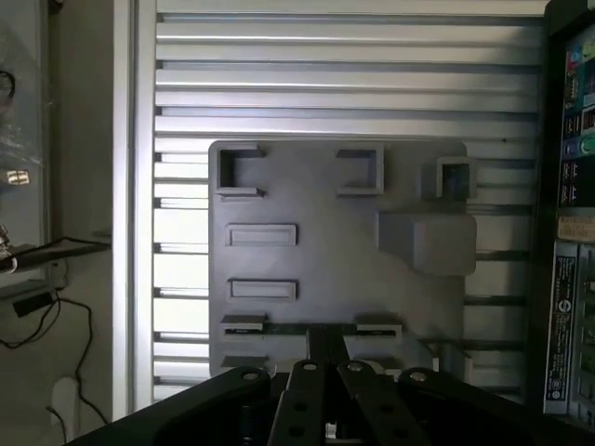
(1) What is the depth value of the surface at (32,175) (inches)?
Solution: about 42 in
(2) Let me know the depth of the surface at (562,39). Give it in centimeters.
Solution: about 28 cm
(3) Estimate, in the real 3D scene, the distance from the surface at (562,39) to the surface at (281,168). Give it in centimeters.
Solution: about 24 cm
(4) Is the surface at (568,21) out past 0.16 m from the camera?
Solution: yep
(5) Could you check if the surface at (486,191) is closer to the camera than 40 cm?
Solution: yep
